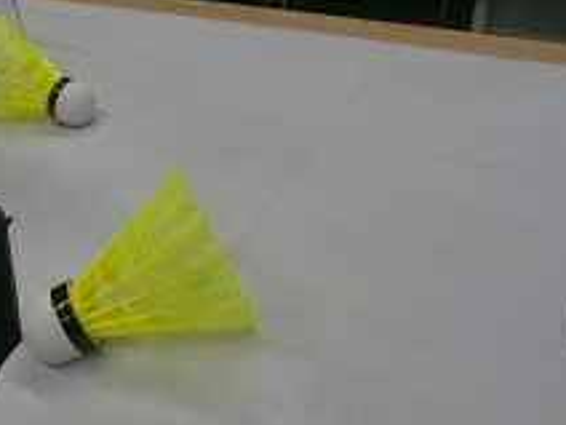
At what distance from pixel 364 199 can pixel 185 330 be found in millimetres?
124

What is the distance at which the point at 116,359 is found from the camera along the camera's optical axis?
21.0 cm

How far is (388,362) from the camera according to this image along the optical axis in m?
0.211

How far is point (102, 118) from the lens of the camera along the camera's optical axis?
35.7 cm

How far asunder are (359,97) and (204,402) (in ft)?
0.784

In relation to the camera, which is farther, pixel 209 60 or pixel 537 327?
pixel 209 60

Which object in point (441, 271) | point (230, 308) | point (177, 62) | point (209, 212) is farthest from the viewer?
point (177, 62)

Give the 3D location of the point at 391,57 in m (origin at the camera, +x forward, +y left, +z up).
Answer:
(0.426, -0.078, 0.112)

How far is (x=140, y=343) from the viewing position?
21.6 centimetres

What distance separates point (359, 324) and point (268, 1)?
177.5 centimetres

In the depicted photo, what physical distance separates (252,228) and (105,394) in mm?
103

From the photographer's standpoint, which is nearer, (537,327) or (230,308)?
(230,308)

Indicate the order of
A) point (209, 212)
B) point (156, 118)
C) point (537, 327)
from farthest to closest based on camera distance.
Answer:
point (156, 118) > point (209, 212) > point (537, 327)

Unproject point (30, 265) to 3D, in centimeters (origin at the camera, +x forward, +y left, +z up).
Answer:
(25.0, 11.2, -2.4)

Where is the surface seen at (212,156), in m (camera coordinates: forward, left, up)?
(0.320, 0.040, 0.031)

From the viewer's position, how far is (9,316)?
8.2 cm

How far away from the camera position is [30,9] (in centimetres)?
53.2

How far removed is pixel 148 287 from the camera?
19.8 centimetres

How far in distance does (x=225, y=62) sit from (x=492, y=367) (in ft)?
0.962

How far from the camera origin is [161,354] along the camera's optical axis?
0.694 ft

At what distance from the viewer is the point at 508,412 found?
19.5 centimetres

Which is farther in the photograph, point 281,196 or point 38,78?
point 38,78

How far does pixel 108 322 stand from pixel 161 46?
30.4cm
